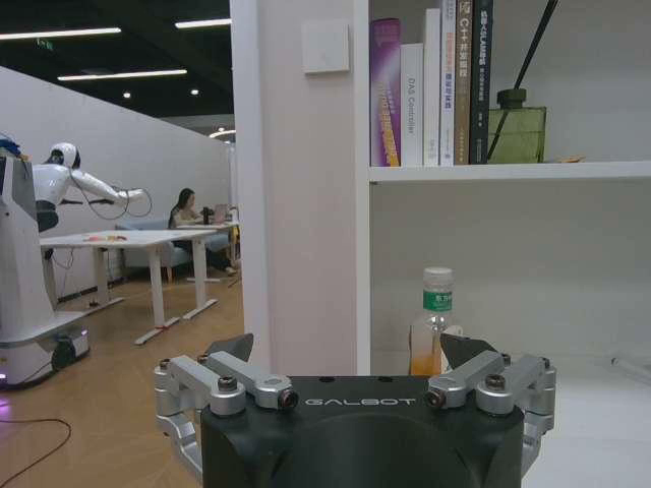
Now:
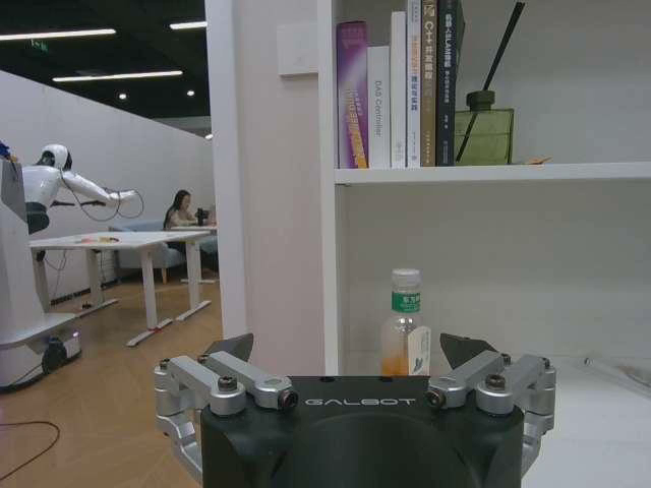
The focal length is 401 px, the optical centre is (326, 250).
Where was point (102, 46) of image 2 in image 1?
[107, 45]
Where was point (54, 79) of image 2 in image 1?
[60, 78]
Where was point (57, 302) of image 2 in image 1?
[64, 300]
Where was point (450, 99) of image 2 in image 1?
[484, 96]
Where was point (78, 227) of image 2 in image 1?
[85, 225]
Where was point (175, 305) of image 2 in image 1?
[182, 304]
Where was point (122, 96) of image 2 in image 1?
[126, 94]
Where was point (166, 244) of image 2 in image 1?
[172, 243]
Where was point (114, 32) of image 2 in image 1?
[120, 31]
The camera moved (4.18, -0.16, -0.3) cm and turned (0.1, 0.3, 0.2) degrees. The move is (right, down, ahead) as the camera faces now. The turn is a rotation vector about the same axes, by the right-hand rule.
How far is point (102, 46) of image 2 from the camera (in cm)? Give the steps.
Match in image 1: (107, 45)
Lens distortion: small
With the camera's turn undone = (107, 45) rotated by (-0.1, -0.3, -0.2) degrees = (104, 46)
Parallax in x = 104 − 102 = 2 px, too small to triangulate
Depth by eye ≈ 624.5 cm
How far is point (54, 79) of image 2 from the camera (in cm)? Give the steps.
Match in image 1: (60, 78)
Lens distortion: small
With the camera's turn undone = (60, 78) rotated by (-0.1, -0.3, -0.2) degrees = (57, 79)
Parallax in x = 57 − 54 = 3 px, too small to triangulate
Depth by eye ≈ 605.3 cm
